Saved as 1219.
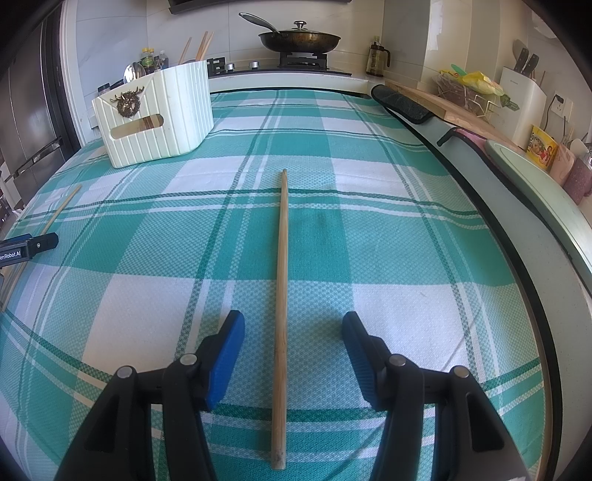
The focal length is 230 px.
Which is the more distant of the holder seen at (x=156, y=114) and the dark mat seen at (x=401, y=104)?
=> Probably the dark mat.
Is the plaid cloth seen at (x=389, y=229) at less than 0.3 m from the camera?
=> yes
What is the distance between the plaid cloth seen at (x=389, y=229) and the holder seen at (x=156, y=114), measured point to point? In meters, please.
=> My estimate is 0.295 m.
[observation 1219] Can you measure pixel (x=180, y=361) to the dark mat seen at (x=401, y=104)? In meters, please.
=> Looks like 0.510 m.
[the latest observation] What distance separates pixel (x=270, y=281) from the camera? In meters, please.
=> It's roughly 0.140 m from the lens.
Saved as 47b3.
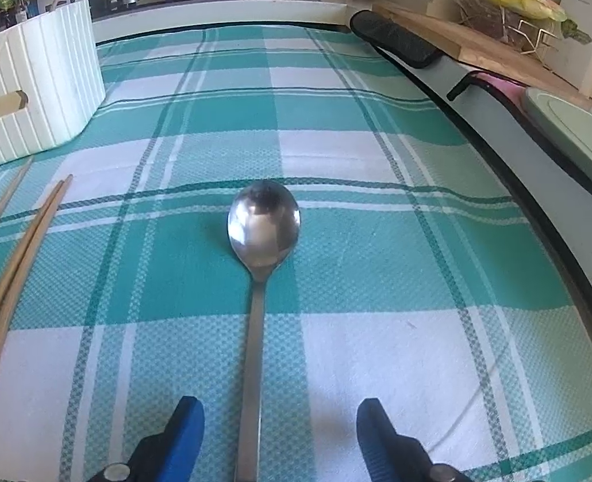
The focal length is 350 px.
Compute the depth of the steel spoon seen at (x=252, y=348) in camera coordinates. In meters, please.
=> 0.137 m or so.
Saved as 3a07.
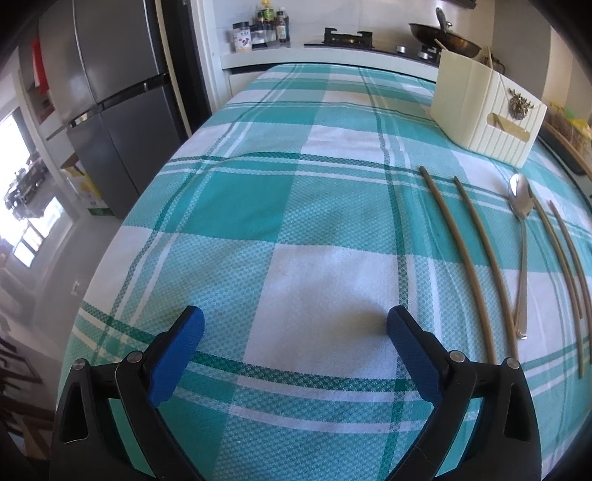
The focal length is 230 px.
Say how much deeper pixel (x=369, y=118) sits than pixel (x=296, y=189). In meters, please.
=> Around 0.082 m deeper.
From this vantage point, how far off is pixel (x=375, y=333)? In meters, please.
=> Its depth is about 0.106 m.
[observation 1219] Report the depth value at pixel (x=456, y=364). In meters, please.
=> Roughly 0.100 m from the viewpoint.
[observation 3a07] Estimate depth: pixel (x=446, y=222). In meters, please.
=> I'd say 0.149 m.
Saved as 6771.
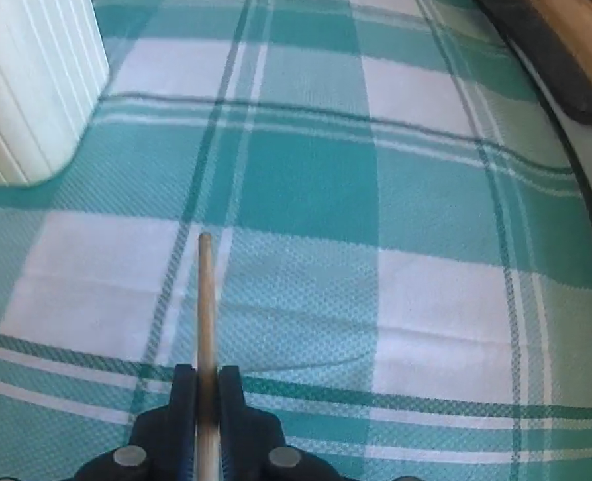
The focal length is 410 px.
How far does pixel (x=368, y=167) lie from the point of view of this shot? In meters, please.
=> Looks like 0.233 m.
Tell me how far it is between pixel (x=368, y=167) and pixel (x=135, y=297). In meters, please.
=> Close to 0.147 m.
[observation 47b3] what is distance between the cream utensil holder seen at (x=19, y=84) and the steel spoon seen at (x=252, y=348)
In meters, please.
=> I get 0.285 m.
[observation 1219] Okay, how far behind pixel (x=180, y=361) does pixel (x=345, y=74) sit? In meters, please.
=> Approximately 0.491 m.
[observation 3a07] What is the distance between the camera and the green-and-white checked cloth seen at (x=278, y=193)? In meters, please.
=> The camera is 0.172 m from the green-and-white checked cloth seen at (x=278, y=193).
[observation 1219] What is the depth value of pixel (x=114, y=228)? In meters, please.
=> I'd estimate 0.170 m.
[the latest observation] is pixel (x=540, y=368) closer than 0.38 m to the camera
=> yes
